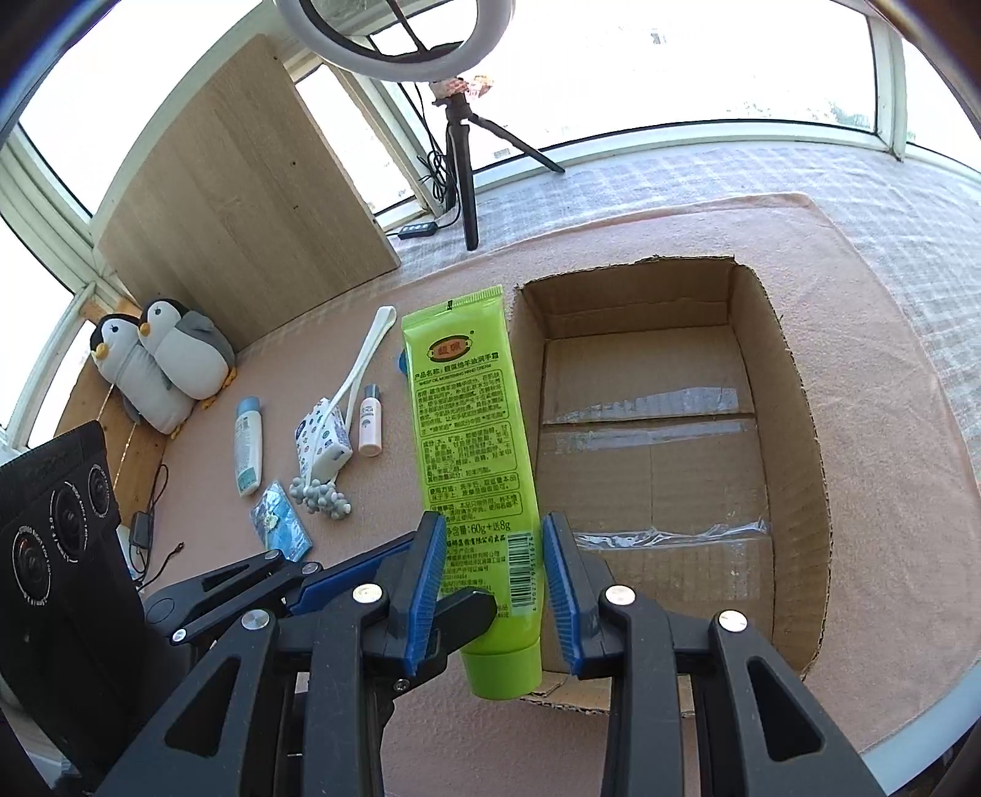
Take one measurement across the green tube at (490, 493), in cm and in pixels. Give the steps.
Physical size ≈ 4.0 cm
Endpoints: (424, 505), (533, 487)
Size in pixels = √((533 - 424)² + (505 - 487)²) = 110 px
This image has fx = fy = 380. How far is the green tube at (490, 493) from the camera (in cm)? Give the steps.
Distance = focal length × physical size / size in pixels = 380 × 4.0 / 110 = 13.8 cm
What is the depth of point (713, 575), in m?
0.179
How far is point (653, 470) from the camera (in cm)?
22.5
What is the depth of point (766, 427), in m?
0.194
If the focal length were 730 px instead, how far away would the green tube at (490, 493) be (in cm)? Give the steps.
Distance = focal length × physical size / size in pixels = 730 × 4.0 / 110 = 26.5 cm
